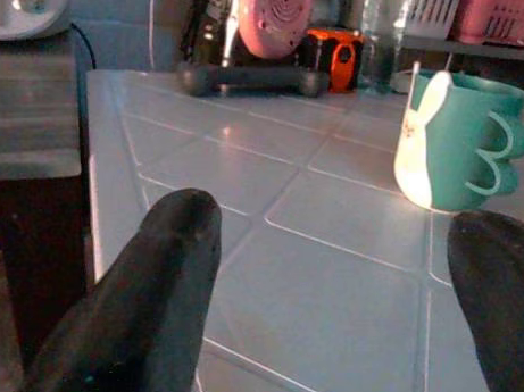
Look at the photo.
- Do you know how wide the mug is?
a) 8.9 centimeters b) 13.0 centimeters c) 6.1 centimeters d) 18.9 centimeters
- a
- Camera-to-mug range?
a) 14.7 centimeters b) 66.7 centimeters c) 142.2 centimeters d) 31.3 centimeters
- d
